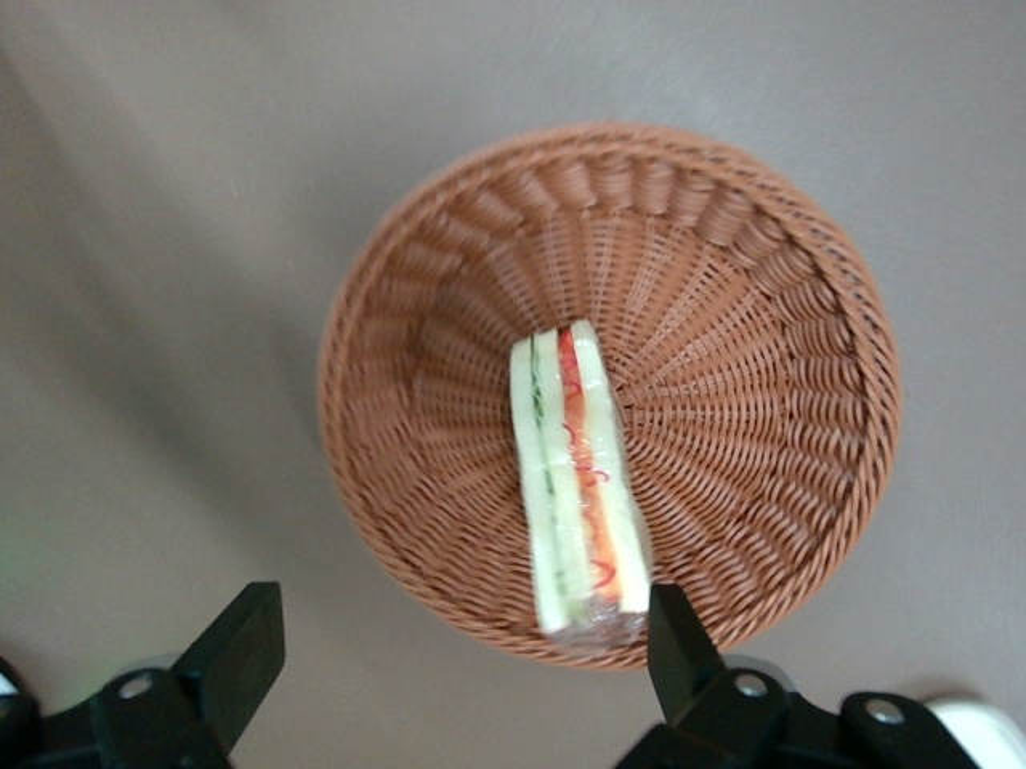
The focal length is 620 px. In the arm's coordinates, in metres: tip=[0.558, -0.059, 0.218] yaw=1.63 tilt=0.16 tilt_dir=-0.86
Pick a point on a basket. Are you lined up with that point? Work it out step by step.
Basket: at (401, 322)
Spot straight below the gripper: (531, 415)
Offset right in the picture ≈ -0.078 m
Offset up in the picture ≈ 0.041 m
Picture right, in the arm's axes = (cos(yaw), sin(yaw)) = (cos(1.63), sin(1.63)) = (-0.059, 0.998)
Picture up, in the arm's axes = (-sin(yaw), cos(yaw)) = (-0.998, -0.059)
Move = offset right * picture right + offset up * picture up = -0.078 * (-0.059, 0.998) + 0.041 * (-0.998, -0.059) = (-0.036, -0.080) m
New position = tip + move = (0.558, -0.059) + (-0.036, -0.080) = (0.522, -0.139) m
Distance to move = sqrt((-0.036)^2 + (-0.080)^2) = 0.088 m
Lined up (within 0.02 m)? 0.088 >= 0.02, so no
